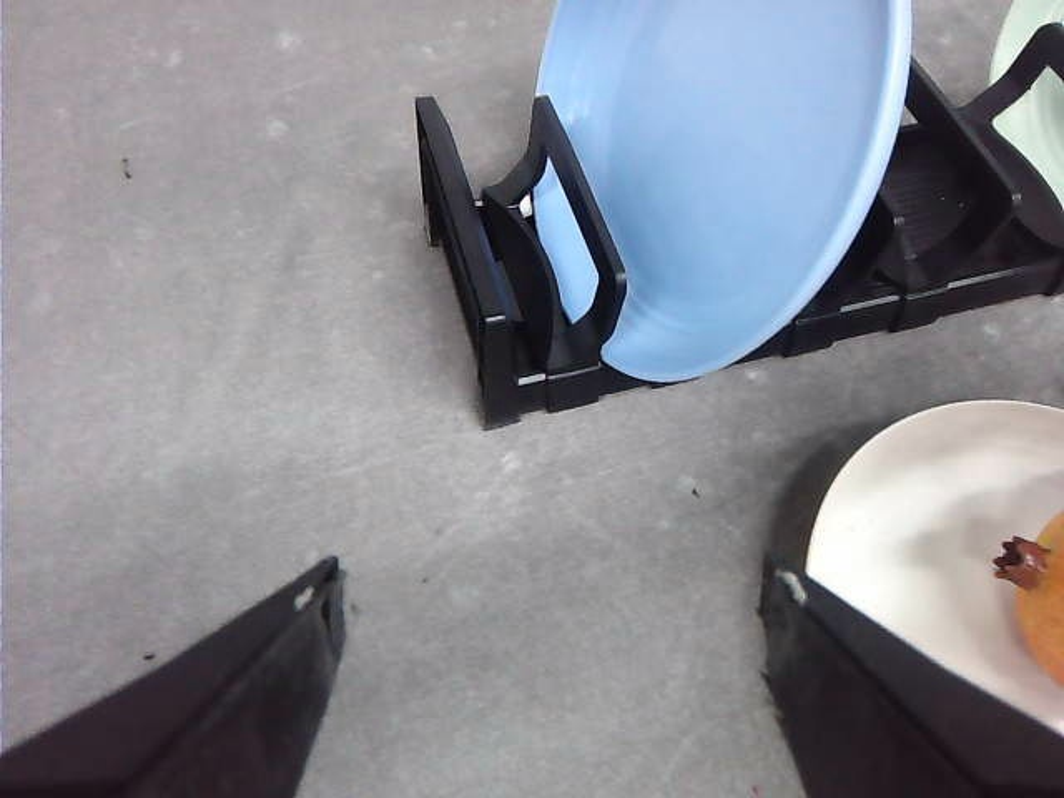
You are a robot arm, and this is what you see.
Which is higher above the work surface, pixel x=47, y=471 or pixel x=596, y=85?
It's pixel x=596, y=85.
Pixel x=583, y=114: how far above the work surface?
Its height is 5.2 cm.
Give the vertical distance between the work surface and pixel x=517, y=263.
Its height is 2.1 cm.
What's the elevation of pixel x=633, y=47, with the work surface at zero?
It's 8.3 cm up.
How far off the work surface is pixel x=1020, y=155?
It's 3.6 cm up.
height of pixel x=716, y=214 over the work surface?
It's 7.8 cm up.
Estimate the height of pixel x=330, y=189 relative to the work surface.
Its height is 0.0 cm.
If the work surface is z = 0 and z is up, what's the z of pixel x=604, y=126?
Its height is 5.1 cm.
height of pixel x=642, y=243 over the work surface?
Its height is 4.0 cm.
